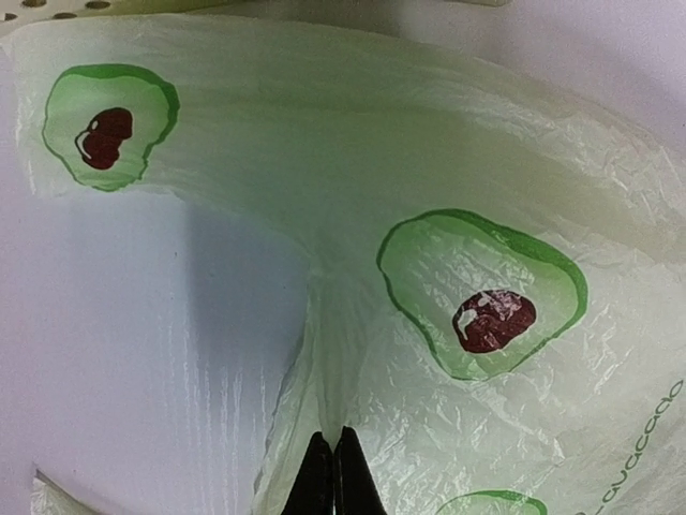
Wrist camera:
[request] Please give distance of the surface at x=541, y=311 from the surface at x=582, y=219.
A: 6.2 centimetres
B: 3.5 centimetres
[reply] B
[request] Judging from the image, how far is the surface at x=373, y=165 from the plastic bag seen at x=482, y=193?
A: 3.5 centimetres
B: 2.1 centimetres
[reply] A
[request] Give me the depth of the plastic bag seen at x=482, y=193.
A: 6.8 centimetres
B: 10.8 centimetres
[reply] B
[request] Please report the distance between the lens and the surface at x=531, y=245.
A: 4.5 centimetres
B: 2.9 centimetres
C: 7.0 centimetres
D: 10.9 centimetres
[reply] D
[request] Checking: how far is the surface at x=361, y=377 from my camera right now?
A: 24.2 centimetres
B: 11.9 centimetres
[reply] B
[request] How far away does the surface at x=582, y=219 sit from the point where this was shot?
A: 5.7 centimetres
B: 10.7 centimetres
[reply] B
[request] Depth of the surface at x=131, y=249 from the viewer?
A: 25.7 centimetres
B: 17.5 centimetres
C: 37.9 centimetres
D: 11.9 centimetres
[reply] D
